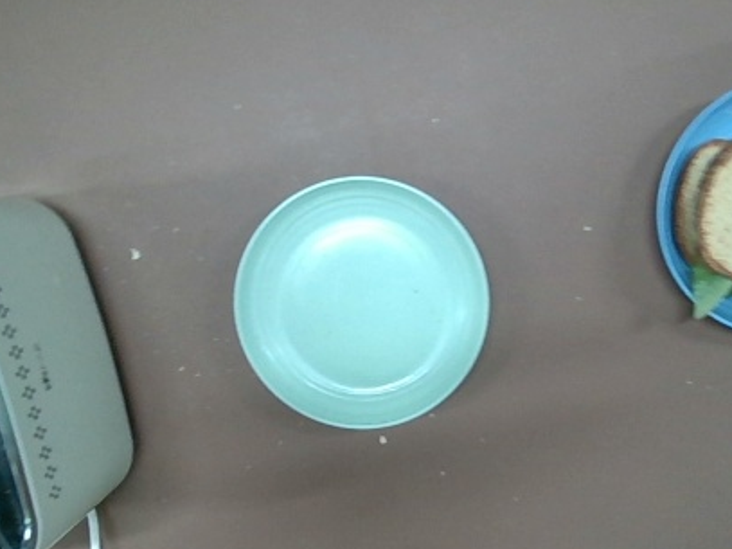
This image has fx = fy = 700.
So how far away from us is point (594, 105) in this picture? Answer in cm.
Around 55.3 centimeters.
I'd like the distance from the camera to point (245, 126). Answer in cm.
Around 56.6 centimeters.
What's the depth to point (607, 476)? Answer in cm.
Around 57.3 centimeters.
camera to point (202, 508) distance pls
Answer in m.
Around 0.591 meters.
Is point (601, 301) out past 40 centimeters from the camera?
Yep.
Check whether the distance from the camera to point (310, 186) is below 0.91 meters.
Yep.
